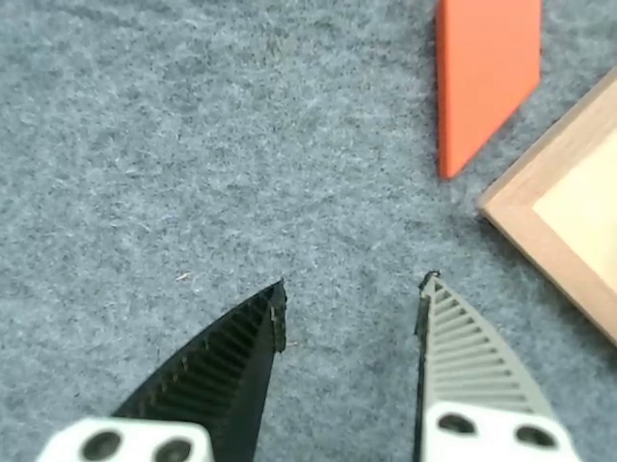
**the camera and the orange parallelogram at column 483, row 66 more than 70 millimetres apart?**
Yes.

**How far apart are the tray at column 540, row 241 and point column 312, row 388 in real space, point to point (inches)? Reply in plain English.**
Measured in 3D, the distance from the tray at column 540, row 241 to point column 312, row 388 is 3.3 inches.

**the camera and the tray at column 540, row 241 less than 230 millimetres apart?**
Yes.

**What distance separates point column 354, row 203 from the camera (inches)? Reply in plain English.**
The camera is separated from point column 354, row 203 by 5.3 inches.

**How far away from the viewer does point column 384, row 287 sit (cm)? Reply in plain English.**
The camera is separated from point column 384, row 287 by 13.8 centimetres.

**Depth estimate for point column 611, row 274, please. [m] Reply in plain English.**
The distance between the lens and point column 611, row 274 is 0.132 metres.

